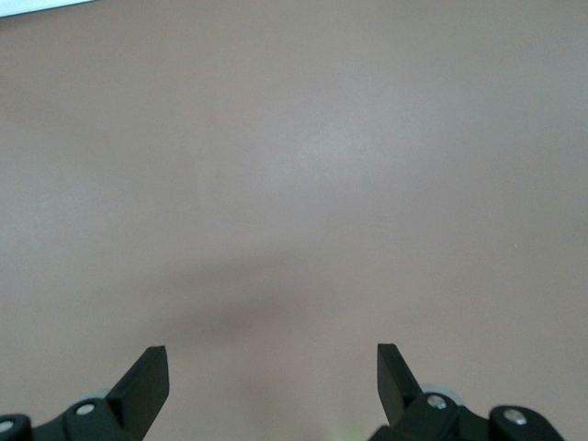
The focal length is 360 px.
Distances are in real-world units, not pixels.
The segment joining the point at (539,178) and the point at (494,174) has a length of 8.5 cm.
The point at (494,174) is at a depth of 65.5 cm.
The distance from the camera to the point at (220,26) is 63.8 cm.
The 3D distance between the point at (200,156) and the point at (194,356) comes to 38.3 cm.
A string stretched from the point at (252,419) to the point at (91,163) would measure 57.7 cm.
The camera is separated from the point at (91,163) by 65.7 cm.
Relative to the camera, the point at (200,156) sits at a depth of 65.6 cm.
